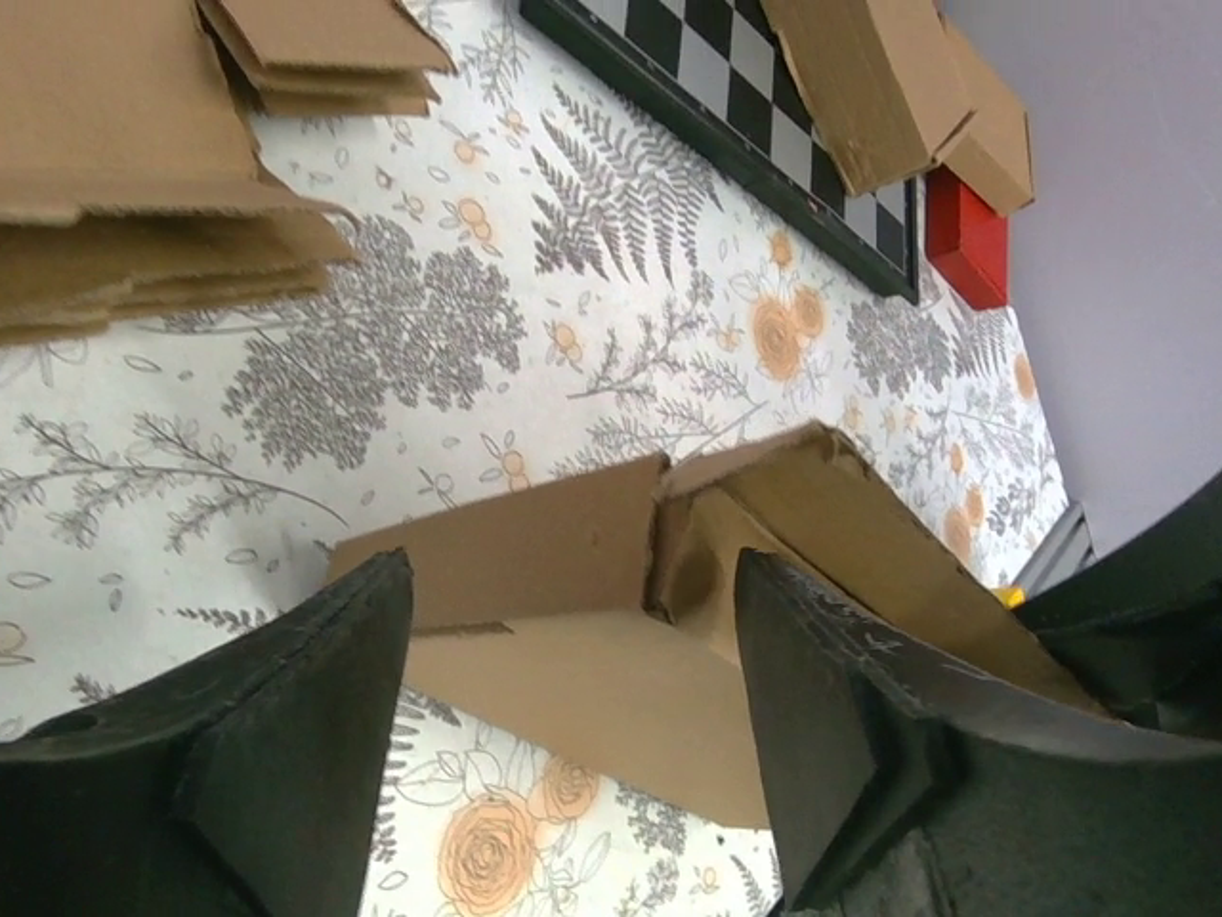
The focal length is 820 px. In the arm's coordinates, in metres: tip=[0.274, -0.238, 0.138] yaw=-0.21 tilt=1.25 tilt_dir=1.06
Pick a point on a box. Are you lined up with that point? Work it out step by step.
Box: pixel (571, 587)
Going straight down, the gripper lands at: (486, 583)
Error right in the picture: about 0.006 m
Error up in the picture: about -0.002 m
Picture right, in the arm's axes = (cos(yaw), sin(yaw)) = (cos(-0.21), sin(-0.21)) = (0.978, -0.208)
Picture up, in the arm's axes = (-sin(yaw), cos(yaw)) = (0.208, 0.978)
Move = error right * picture right + error up * picture up = 0.006 * (0.978, -0.208) + (-0.002) * (0.208, 0.978) = (0.005, -0.003) m
New position = tip + move = (0.274, -0.238) + (0.005, -0.003) = (0.279, -0.241) m
Distance to move = sqrt(0.005^2 + (-0.003)^2) = 0.006 m
Lined up (within 0.02 m)? 0.006 < 0.02, so yes
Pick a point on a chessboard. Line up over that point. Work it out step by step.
Chessboard: pixel (684, 56)
Going straight down, the gripper lands at: (486, 583)
Error right in the picture: about 0.149 m
Error up in the picture: about 0.265 m
Picture right, in the arm's axes = (cos(yaw), sin(yaw)) = (cos(-0.21), sin(-0.21)) = (0.978, -0.208)
Picture up, in the arm's axes = (-sin(yaw), cos(yaw)) = (0.208, 0.978)
Move = error right * picture right + error up * picture up = 0.149 * (0.978, -0.208) + 0.265 * (0.208, 0.978) = (0.201, 0.228) m
New position = tip + move = (0.274, -0.238) + (0.201, 0.228) = (0.475, -0.010) m
Distance to move = sqrt(0.201^2 + 0.228^2) = 0.304 m
Lined up to begin with (within 0.02 m)? 0.304 >= 0.02, so no
